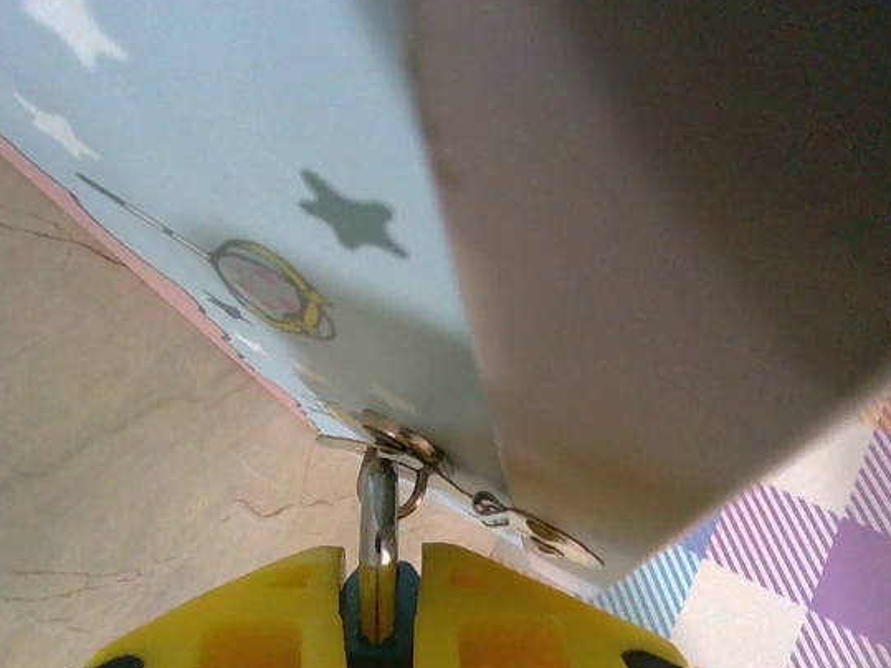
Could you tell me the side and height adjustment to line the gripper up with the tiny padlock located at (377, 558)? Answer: 0 millimetres left / 12 millimetres up
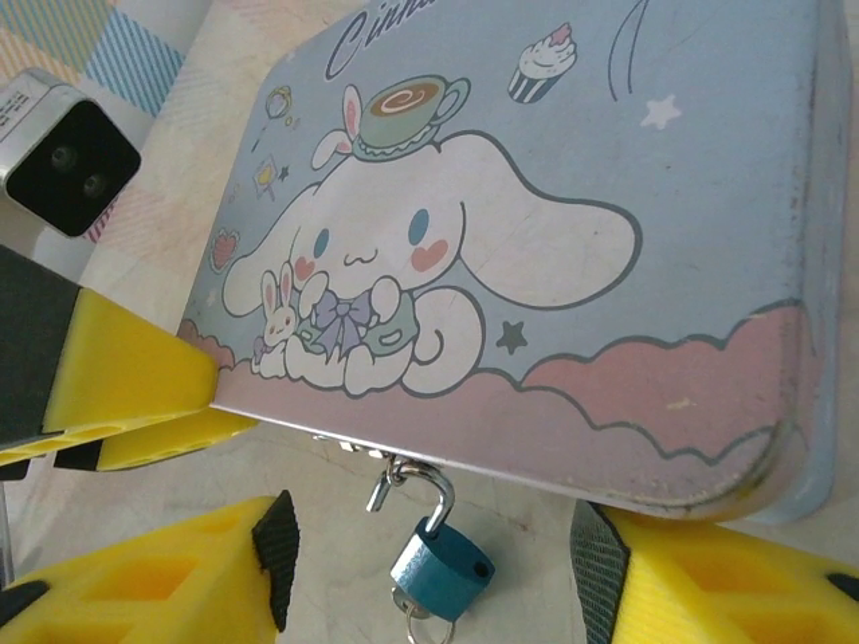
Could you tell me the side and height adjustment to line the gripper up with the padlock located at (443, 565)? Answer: 4 millimetres right / 51 millimetres down
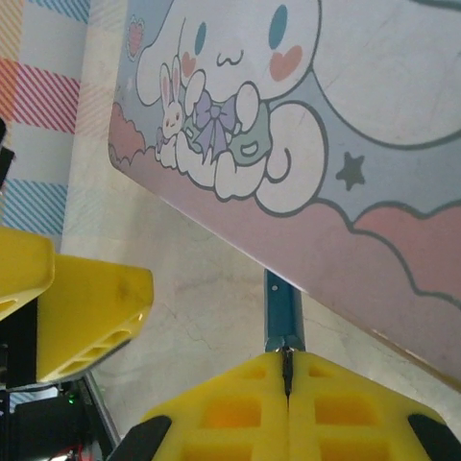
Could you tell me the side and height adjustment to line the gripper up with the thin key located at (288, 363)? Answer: 0 millimetres right / 10 millimetres up
